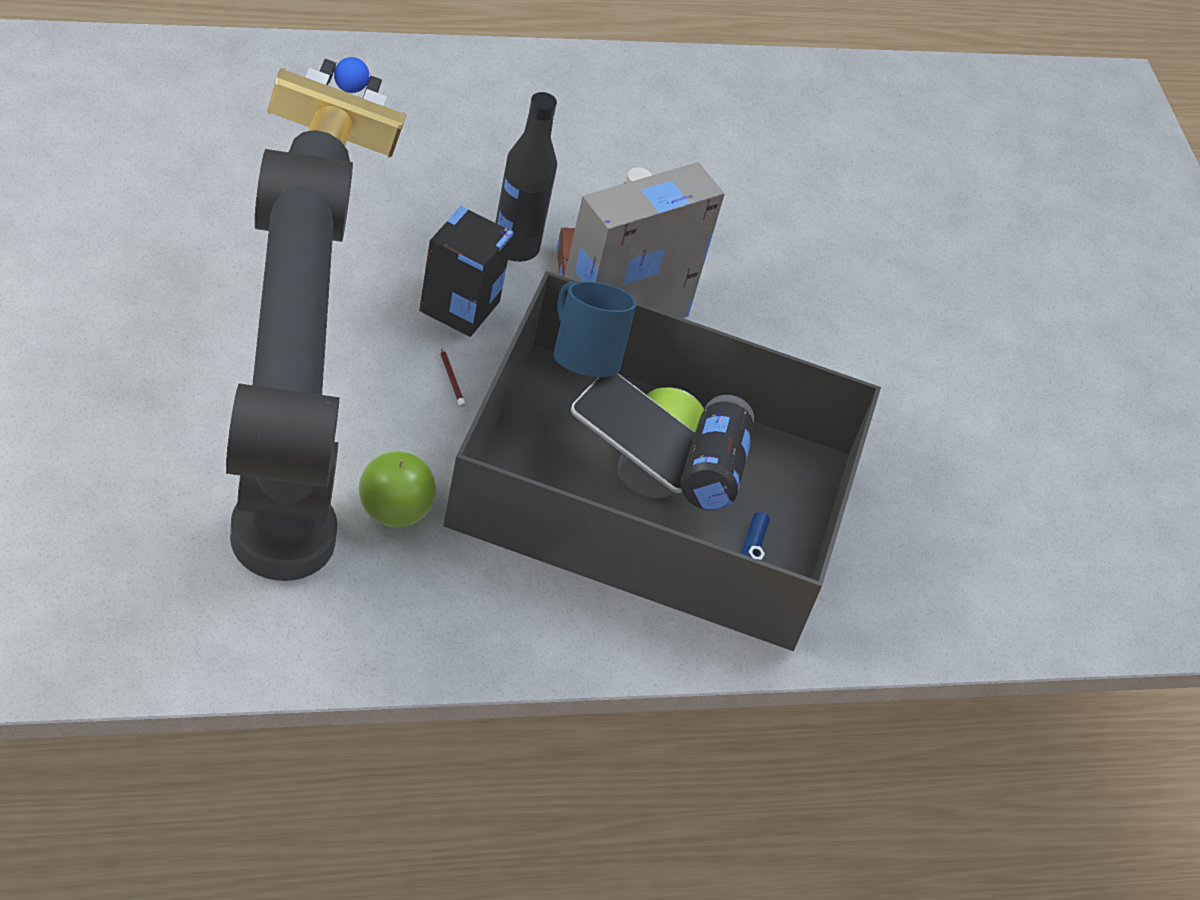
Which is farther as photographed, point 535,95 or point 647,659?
point 535,95

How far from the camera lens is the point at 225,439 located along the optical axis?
2.20 metres

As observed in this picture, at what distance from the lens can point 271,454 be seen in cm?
178.9

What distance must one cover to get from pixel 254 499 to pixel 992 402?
3.055ft

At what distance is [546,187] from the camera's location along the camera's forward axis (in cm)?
237.1

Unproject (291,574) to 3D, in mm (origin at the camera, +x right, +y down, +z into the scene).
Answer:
(-320, 129, 2086)

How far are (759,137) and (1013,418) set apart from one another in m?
0.54

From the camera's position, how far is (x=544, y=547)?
2.15 m

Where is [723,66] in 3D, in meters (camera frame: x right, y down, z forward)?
(0.169, -0.526, 2.763)

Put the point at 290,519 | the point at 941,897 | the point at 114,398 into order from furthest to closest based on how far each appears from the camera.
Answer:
the point at 941,897
the point at 114,398
the point at 290,519

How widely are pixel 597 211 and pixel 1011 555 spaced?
610 mm

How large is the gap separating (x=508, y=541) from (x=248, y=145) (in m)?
0.68

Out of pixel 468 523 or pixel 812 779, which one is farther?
pixel 812 779

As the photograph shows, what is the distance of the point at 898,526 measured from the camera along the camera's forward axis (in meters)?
2.29

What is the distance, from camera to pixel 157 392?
2.23 metres

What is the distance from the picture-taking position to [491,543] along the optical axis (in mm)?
2173

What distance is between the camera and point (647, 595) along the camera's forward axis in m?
2.16
